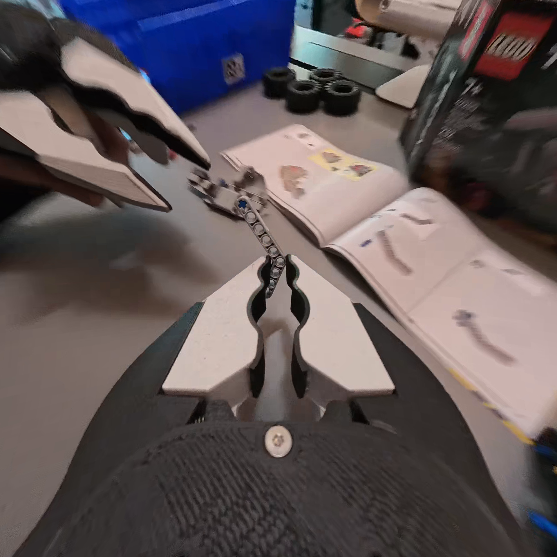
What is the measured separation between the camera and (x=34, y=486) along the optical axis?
138mm

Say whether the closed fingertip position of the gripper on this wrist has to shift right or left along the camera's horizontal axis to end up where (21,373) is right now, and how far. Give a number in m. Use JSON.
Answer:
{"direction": "left", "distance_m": 0.188}

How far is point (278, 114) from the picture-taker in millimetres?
360

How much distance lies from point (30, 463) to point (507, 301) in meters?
0.357

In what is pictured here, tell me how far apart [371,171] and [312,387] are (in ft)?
0.847

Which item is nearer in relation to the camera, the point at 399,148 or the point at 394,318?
the point at 394,318

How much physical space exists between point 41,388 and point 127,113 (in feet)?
0.640

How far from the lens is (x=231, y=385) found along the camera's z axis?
0.219 feet

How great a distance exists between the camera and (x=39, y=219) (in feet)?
0.834

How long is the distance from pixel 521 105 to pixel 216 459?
0.287m

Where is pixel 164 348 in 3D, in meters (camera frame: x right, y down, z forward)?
(-0.036, 0.022, 0.075)

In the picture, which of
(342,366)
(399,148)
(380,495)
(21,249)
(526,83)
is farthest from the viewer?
(399,148)

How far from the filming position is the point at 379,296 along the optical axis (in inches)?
7.45

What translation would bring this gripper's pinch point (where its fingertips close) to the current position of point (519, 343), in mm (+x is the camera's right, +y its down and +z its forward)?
(180, 63, 22)

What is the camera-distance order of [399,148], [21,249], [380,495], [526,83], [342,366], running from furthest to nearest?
[399,148] > [21,249] > [526,83] > [342,366] > [380,495]

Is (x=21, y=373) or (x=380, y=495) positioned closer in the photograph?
(x=380, y=495)

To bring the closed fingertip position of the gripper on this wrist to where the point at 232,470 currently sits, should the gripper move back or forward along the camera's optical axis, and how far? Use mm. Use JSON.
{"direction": "back", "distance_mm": 107}

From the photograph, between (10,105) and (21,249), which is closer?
(10,105)

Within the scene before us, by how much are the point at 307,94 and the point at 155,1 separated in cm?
34.2

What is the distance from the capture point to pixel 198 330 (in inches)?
3.19

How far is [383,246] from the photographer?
0.205m

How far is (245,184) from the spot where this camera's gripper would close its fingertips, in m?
0.145

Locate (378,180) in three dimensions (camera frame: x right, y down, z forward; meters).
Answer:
(0.107, -0.105, 0.250)

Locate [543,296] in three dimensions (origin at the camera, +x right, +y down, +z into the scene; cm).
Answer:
(21.9, 1.5, 19.3)

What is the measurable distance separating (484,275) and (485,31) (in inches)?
7.17

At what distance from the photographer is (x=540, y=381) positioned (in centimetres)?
16.1

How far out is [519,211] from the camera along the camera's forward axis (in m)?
0.214
